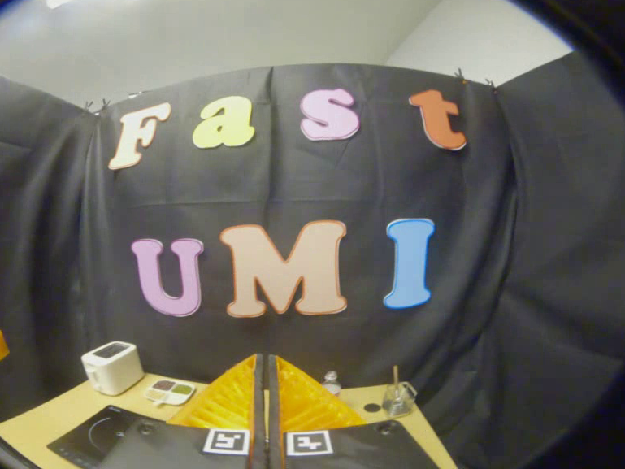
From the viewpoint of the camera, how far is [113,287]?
27.16 inches

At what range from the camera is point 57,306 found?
55.1cm

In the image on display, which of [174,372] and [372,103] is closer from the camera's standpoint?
[174,372]

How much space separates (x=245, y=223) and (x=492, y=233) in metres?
0.887

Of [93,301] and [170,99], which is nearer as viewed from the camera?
[93,301]

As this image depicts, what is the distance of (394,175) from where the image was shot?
31.68 inches

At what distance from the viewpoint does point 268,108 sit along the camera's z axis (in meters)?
0.798

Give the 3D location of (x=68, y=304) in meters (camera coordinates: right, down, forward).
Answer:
(-0.854, 0.275, 0.590)

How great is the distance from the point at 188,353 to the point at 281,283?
0.428 metres

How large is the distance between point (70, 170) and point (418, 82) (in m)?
1.470

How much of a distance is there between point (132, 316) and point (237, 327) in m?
0.380

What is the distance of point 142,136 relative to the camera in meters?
0.744

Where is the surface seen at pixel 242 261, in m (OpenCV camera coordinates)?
(-0.205, 0.089, 0.744)

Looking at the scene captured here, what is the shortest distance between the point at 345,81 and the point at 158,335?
124.2 centimetres

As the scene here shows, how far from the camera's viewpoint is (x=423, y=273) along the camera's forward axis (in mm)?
784

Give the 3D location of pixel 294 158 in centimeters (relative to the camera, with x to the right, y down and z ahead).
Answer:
(-5.0, -26.9, 78.6)

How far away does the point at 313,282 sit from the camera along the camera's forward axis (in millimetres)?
751

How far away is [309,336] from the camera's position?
747 millimetres

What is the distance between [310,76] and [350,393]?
50.62 inches

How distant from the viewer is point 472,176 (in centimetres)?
83.3
